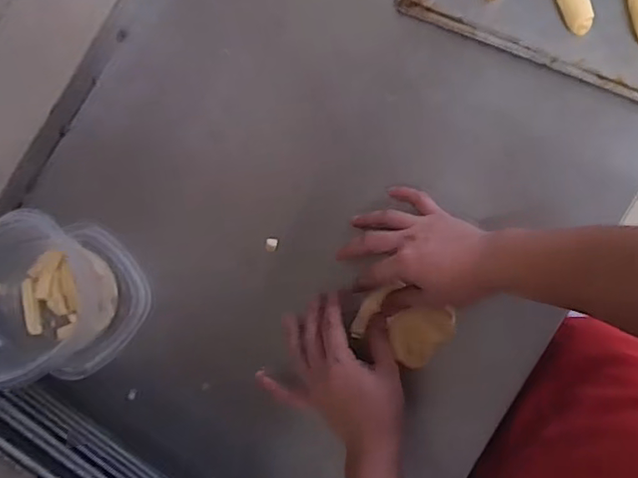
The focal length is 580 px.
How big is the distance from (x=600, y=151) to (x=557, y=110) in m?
0.064

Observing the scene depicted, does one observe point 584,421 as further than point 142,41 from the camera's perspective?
No

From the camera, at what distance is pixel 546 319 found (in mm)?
569

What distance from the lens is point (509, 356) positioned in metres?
0.592

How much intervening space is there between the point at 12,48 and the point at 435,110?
0.453m

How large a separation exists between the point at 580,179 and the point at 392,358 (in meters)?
0.279

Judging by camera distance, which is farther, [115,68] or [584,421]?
[115,68]

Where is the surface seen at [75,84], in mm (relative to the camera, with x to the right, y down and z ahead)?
(-278, -185, 776)

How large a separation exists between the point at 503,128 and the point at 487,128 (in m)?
0.018

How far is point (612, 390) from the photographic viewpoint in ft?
1.779

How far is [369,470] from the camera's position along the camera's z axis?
52.0 cm

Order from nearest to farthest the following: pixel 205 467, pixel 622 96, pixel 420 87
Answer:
1. pixel 622 96
2. pixel 420 87
3. pixel 205 467

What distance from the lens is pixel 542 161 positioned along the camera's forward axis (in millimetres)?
598

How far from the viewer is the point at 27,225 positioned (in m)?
0.724

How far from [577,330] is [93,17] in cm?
69.2

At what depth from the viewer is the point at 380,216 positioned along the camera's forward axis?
595mm

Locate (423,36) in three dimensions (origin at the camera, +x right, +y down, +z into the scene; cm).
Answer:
(12.3, -22.8, 64.1)

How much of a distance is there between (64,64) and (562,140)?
580 mm

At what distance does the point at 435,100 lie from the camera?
25.08 inches

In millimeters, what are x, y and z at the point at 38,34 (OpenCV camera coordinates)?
(-290, -222, 710)

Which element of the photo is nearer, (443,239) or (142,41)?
(443,239)

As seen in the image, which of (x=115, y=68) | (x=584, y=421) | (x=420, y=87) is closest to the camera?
(x=584, y=421)

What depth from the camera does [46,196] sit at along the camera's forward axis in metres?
0.837
